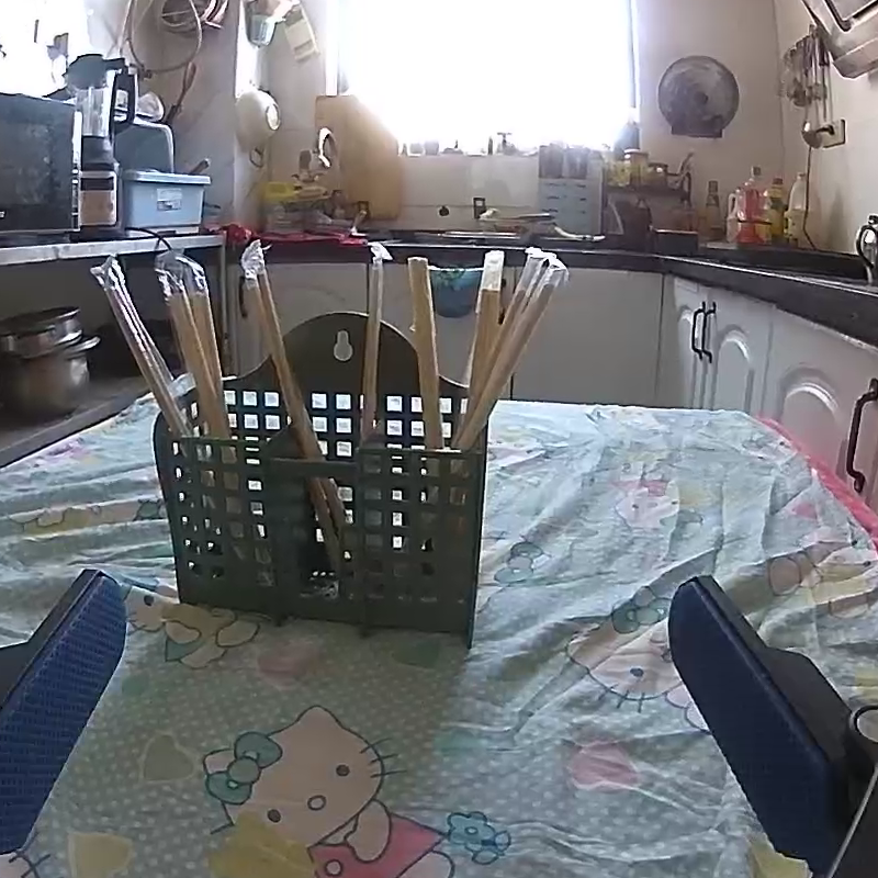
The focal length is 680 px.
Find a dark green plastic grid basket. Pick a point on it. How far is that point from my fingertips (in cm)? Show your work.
Where the fingertips would meet: pixel (403, 581), depth ≈ 12.9 cm
Dark green plastic grid basket: pixel (247, 538), depth ≈ 35.4 cm
Forward = object depth - fingertip depth = 35.4 - 12.9 = 22.5 cm
Right of the fingertips ≈ -8.2 cm
Down from the fingertips ≈ 4.1 cm
Distance = √(forward² + right² + down²) = √(22.5² + (-8.2)² + 4.1²) = 24.3 cm
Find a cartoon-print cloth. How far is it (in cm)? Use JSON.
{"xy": [314, 860], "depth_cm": 19.7}
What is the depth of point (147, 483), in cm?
54.6
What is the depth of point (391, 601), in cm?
35.0
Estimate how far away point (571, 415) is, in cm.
74.7
